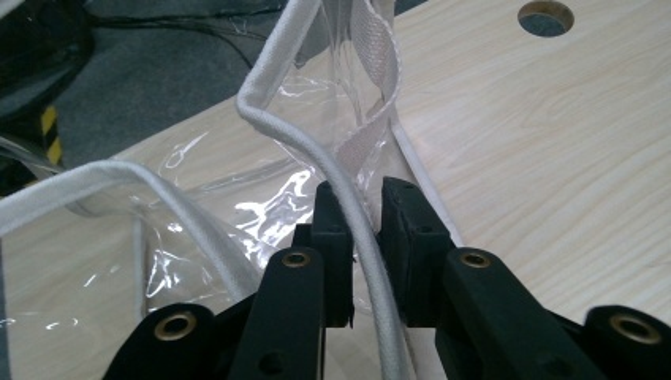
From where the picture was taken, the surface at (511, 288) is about 0.06 m away.
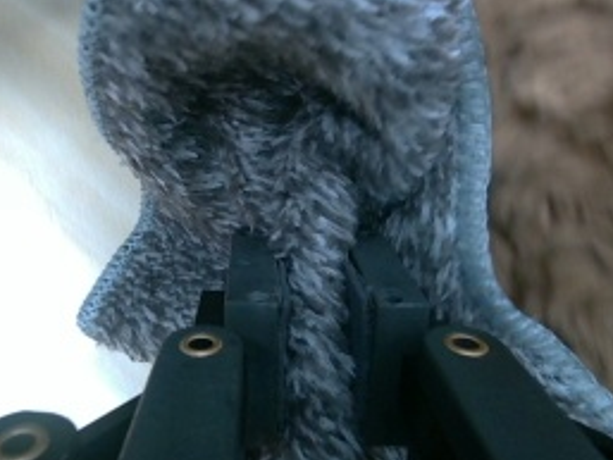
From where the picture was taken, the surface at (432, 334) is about 0.07 m away.
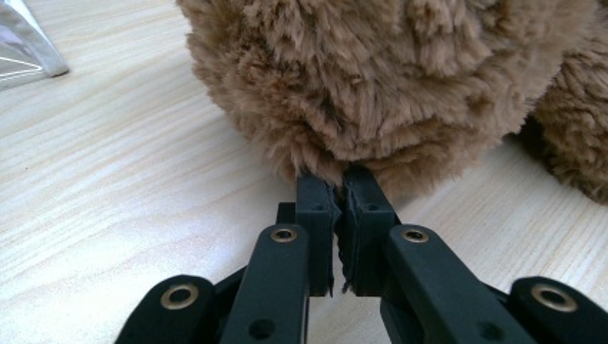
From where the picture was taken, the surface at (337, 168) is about 0.10 m away.
